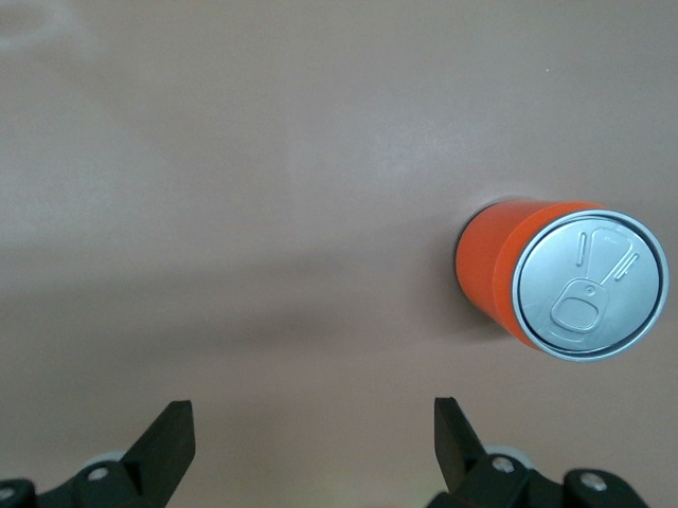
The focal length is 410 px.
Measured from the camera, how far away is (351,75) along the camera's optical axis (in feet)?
1.971

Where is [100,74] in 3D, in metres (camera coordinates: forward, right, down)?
(0.606, -0.360, -0.271)

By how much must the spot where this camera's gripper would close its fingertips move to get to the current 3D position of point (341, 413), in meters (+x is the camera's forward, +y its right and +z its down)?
(0.518, 0.011, 0.203)

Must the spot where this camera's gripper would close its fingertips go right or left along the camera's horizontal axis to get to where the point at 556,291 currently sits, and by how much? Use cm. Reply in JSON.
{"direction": "right", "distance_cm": 24.1}

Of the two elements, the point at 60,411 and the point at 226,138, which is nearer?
the point at 226,138

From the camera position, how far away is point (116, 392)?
682mm

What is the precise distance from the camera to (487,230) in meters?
0.539

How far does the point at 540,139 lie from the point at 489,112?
0.285ft

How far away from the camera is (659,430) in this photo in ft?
2.215

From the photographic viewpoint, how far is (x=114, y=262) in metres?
0.649

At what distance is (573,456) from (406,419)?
0.292 m

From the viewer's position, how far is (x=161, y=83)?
1.989ft

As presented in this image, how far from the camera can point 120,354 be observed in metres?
0.671

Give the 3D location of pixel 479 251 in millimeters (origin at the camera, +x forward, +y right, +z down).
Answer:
(533, 179, -6)

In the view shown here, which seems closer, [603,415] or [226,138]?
[226,138]

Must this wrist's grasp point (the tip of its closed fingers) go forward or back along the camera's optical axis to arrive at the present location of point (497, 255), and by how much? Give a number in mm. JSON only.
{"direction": "forward", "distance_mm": 313}

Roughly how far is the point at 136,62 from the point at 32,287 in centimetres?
39.4

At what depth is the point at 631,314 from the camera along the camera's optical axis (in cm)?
43.9

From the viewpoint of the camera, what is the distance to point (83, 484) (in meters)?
0.100

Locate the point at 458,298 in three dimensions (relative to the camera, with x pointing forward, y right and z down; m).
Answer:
(0.650, 0.185, 0.069)

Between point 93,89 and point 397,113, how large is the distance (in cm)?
45.7

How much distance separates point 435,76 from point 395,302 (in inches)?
13.59

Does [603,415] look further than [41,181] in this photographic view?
Yes

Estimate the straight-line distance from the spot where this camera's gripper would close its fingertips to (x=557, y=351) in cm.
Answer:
38.0

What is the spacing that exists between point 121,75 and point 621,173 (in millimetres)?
766
